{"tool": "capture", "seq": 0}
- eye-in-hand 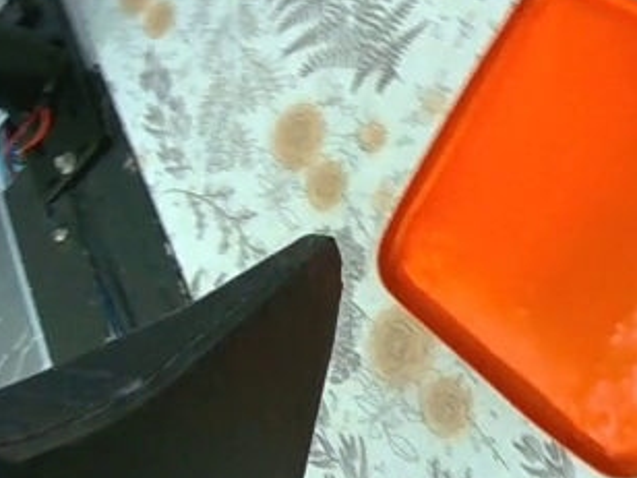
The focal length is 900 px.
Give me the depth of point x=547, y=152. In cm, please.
Roughly 41.8cm.
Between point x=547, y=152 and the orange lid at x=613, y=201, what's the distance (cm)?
Roughly 4.5cm.
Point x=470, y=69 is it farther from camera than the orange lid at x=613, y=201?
Yes.
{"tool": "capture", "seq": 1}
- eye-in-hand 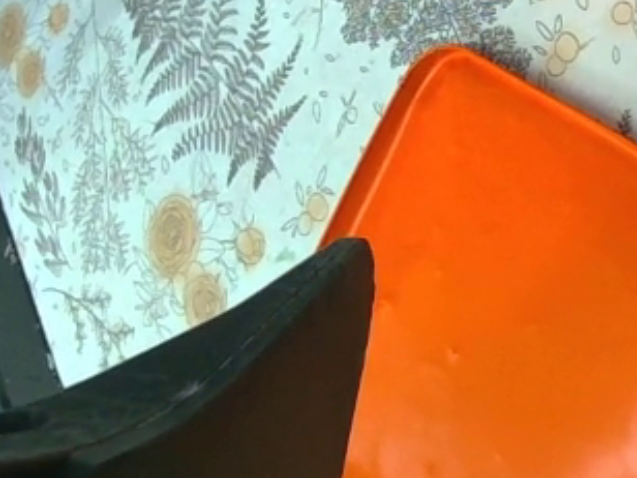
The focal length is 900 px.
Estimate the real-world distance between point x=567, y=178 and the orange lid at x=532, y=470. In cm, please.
Roughly 9.9cm.
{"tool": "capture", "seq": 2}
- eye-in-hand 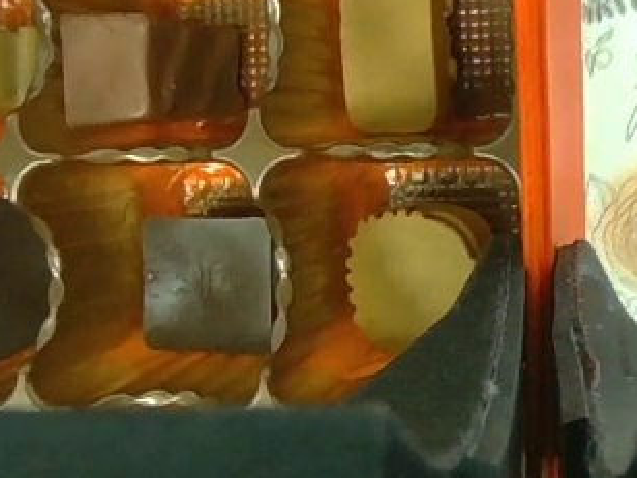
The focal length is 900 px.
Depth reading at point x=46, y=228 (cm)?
Roughly 18.6cm.
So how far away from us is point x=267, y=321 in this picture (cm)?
Roughly 16.8cm.
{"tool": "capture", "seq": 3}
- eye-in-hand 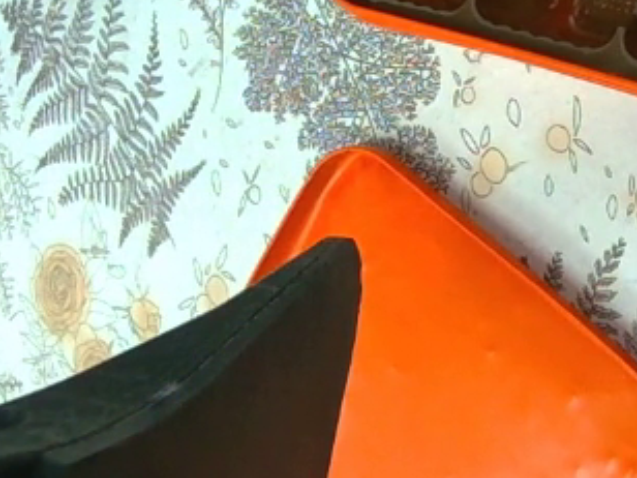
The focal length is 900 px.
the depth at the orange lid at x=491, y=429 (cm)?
Roughly 27.6cm.
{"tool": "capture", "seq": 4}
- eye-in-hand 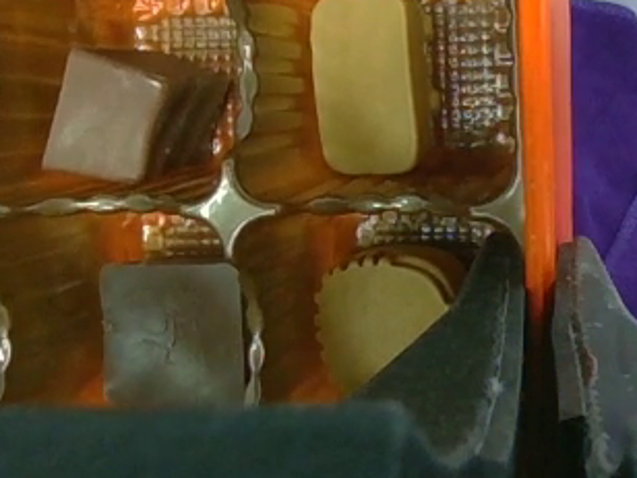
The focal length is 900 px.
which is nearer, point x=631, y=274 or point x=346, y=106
Point x=346, y=106.
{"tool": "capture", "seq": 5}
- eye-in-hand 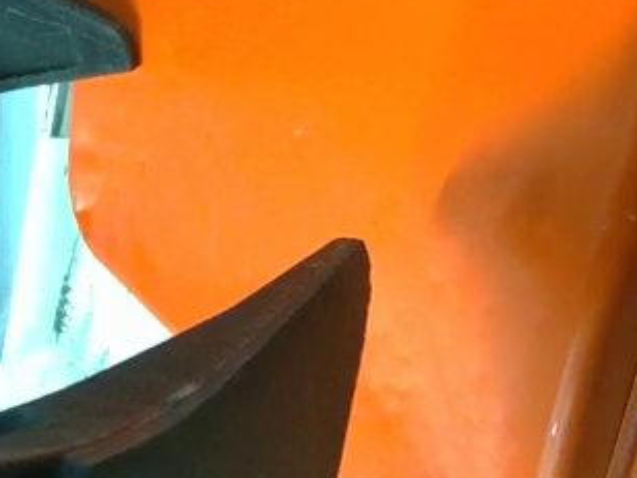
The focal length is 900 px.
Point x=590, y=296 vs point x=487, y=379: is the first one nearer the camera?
Yes.
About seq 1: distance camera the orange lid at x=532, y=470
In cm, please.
Roughly 30.1cm.
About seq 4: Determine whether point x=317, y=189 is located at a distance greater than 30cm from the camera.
No.
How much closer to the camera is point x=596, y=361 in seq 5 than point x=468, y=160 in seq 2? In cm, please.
3.6cm.
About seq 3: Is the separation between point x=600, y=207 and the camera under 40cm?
Yes.
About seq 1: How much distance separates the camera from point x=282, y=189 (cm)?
Roughly 40.6cm.
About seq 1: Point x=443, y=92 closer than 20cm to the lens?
No.
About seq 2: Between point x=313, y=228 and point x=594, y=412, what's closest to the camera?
Point x=594, y=412.
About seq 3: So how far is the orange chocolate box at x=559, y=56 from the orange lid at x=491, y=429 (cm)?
Roughly 12.7cm.
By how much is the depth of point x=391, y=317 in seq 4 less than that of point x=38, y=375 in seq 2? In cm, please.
2.8cm.
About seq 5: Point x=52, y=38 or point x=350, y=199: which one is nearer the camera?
Point x=350, y=199.
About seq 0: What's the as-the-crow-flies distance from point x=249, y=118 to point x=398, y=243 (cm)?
Roughly 15.1cm.
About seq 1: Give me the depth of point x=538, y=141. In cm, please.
Roughly 30.4cm.
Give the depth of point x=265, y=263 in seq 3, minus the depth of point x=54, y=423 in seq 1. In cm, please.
24.9cm.
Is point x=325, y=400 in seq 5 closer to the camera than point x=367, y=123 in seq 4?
Yes.
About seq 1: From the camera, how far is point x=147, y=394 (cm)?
Roughly 9.0cm.
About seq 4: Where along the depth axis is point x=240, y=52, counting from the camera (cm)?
Roughly 16.5cm.
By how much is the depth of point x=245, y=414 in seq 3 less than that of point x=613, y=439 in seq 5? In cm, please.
3.7cm.
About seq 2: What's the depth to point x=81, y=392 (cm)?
Roughly 18.5cm.
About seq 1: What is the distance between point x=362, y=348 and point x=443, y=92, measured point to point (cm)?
Roughly 20.6cm.
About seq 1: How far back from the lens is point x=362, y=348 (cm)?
Roughly 14.7cm.
